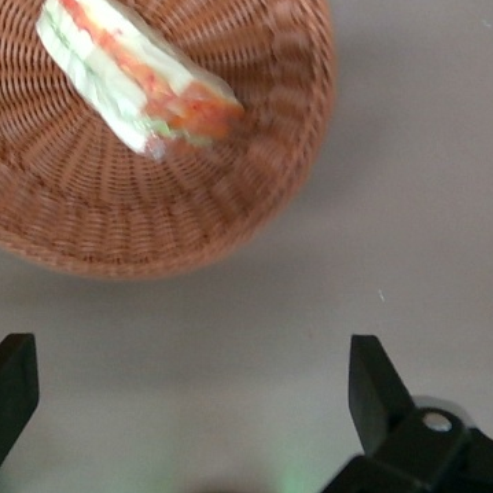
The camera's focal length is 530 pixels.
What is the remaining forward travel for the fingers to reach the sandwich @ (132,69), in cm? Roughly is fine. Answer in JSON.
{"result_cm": 15}
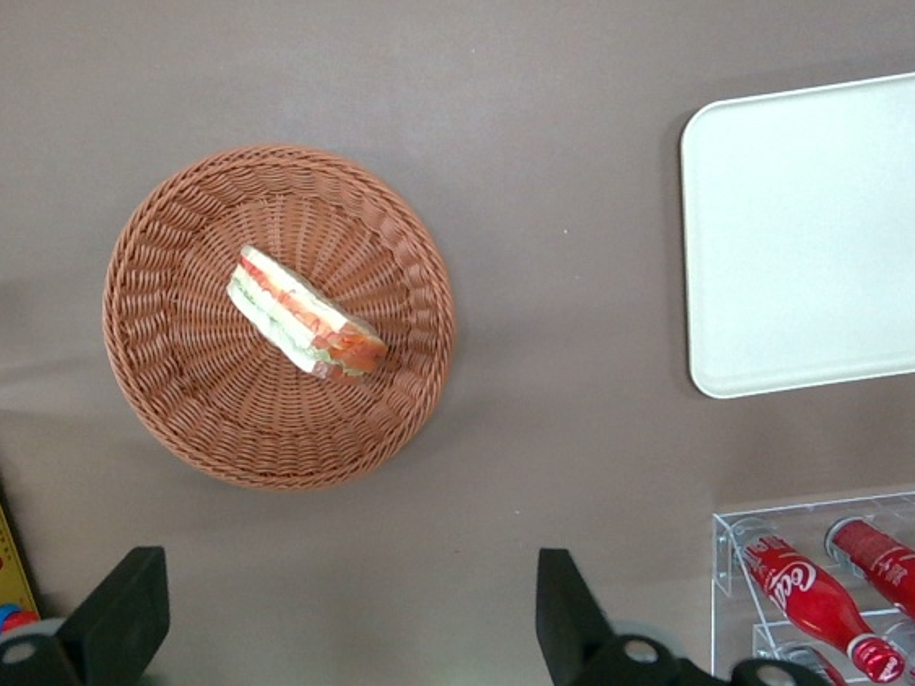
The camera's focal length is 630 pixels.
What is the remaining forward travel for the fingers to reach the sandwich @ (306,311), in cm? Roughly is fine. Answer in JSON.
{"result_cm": 33}
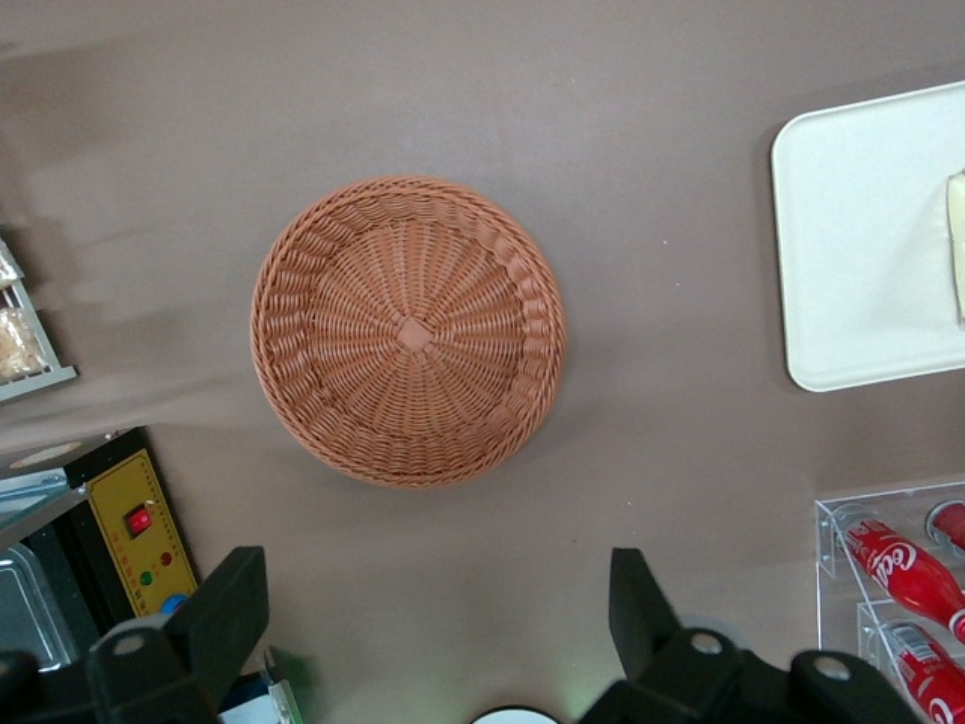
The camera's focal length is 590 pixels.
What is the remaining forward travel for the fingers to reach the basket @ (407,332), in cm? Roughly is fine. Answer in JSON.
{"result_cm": 43}
